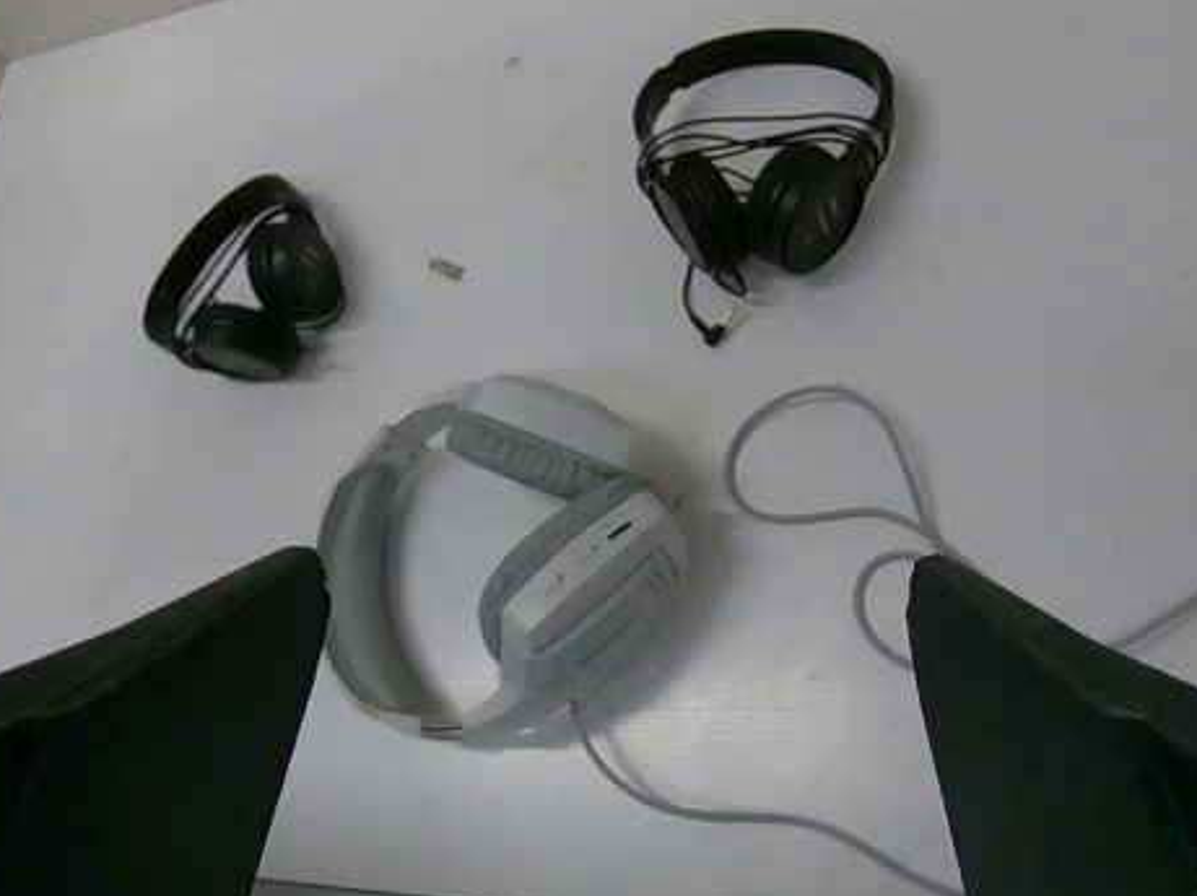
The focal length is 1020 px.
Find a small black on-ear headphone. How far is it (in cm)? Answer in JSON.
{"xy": [240, 341], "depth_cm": 65.8}
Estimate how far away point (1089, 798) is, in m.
0.09
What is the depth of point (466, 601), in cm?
59.3
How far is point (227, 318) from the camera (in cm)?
66.0
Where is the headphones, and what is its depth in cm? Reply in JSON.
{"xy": [572, 601], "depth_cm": 47.0}
